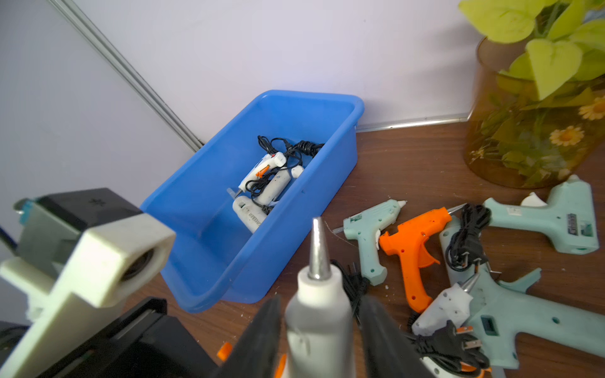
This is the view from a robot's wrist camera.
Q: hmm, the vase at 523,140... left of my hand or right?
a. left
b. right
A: b
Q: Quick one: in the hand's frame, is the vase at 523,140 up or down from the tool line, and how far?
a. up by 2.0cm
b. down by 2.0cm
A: a
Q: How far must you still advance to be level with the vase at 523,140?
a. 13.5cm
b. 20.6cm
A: b
